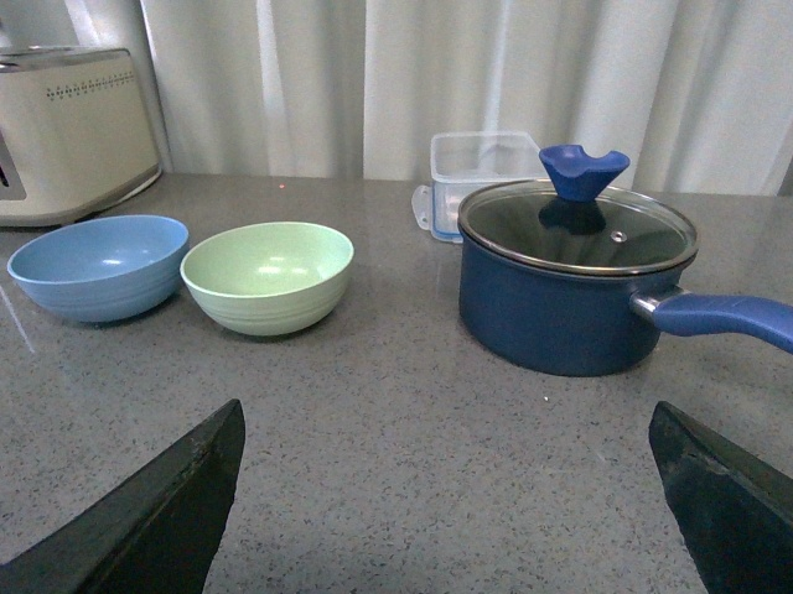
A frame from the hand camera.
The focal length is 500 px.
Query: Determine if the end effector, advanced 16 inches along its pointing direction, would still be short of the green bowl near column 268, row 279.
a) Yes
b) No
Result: b
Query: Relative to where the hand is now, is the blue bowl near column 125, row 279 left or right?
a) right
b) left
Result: b
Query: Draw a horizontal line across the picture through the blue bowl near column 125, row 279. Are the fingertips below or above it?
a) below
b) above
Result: a
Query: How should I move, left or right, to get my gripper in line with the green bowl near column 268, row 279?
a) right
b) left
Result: b
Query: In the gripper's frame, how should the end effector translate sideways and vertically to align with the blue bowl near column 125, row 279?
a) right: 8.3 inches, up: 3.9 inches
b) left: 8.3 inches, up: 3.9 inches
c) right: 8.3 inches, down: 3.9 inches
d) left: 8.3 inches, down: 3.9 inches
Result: d
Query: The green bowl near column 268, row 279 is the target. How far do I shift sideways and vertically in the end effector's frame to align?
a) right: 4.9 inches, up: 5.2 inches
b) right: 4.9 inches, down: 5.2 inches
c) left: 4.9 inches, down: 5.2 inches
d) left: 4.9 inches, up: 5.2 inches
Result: c
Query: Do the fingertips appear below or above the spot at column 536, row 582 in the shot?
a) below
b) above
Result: b
